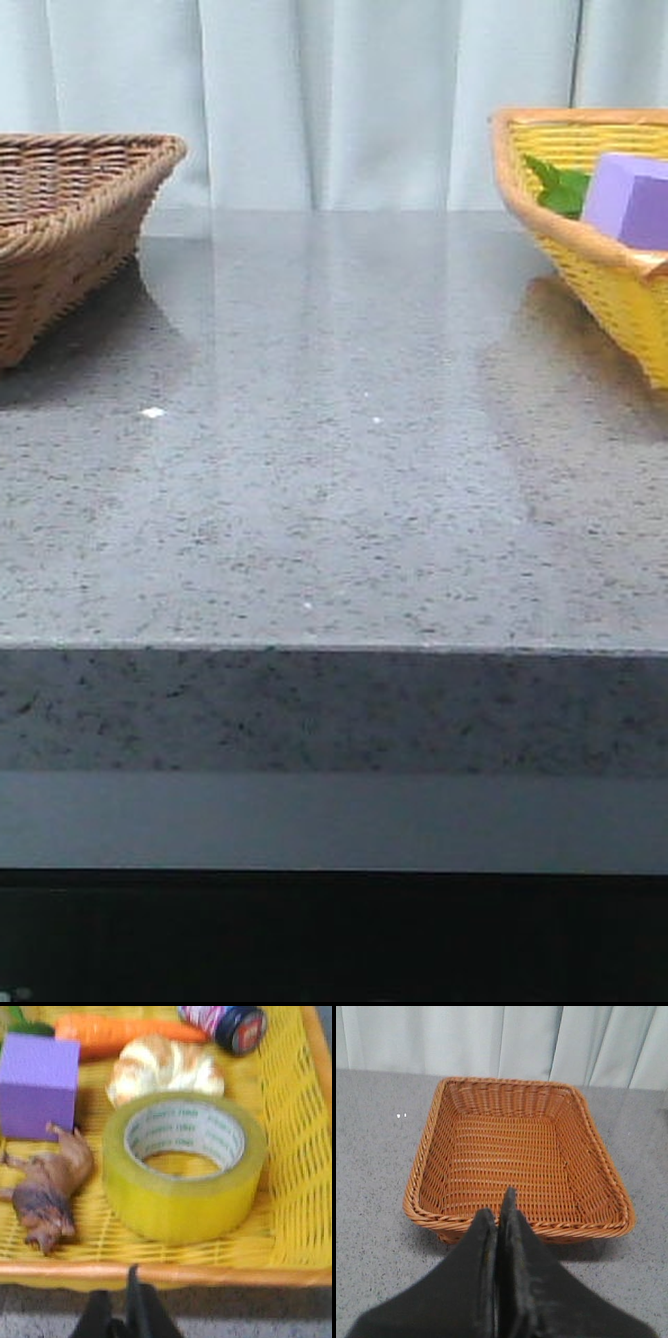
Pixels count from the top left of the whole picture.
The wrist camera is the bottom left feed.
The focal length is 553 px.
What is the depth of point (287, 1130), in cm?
41.8
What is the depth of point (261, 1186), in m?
0.407
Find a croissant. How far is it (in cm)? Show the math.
Position in the image: (164, 1068)
Edge pixels: (112, 1073), (215, 1063)
Apparent span = √((215 - 112)² + (1073 - 1063)²) = 103 px
True span ≈ 8.8 cm
Depth = focal length × true span / apparent span = 553 × 8.8 / 103 = 47.2 cm
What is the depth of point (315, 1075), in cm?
40.7
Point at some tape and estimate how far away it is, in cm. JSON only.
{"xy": [182, 1167], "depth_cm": 42.9}
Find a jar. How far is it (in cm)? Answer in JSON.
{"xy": [222, 1015], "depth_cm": 49.2}
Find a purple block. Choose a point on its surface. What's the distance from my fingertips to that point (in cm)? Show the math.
Where the fingertips would meet: at (127, 1330), depth ≈ 11.7 cm
Purple block: at (37, 1084), depth ≈ 41.3 cm
Forward = object depth - fingertip depth = 41.3 - 11.7 = 29.6 cm
Right of the fingertips ≈ -5.9 cm
Down from the fingertips ≈ -10.2 cm
Total distance = √(forward² + right² + down²) = √(29.6² + (-5.9)² + (-10.2)²) = 31.9 cm
